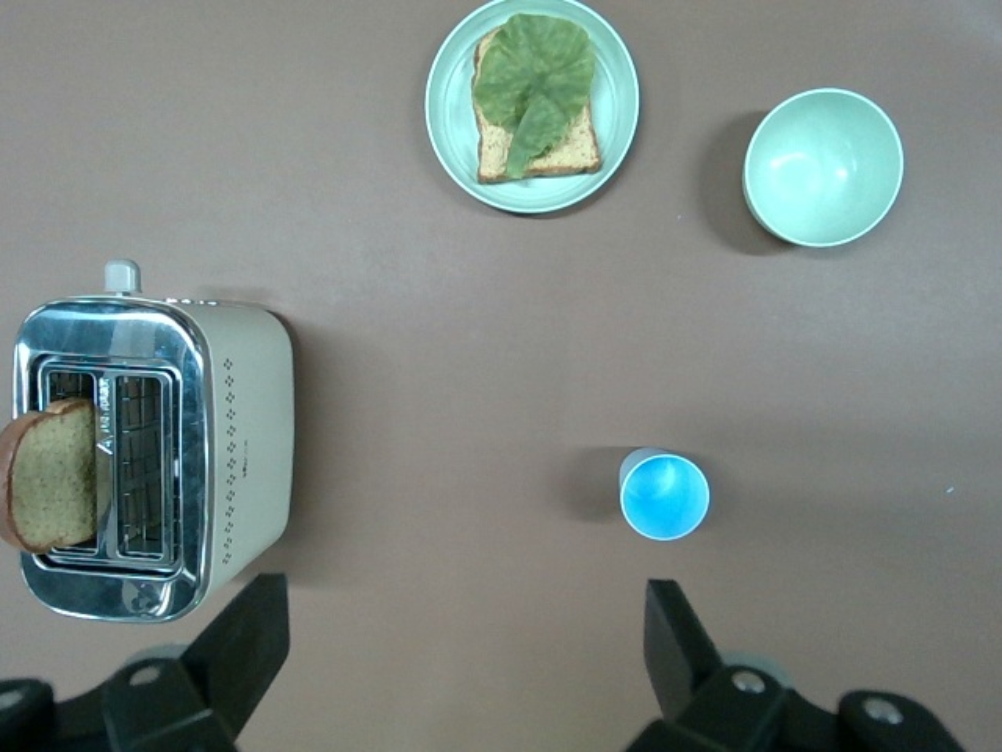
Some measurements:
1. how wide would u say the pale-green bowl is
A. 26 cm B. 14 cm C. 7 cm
B. 14 cm
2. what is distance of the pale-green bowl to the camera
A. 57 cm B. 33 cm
A. 57 cm
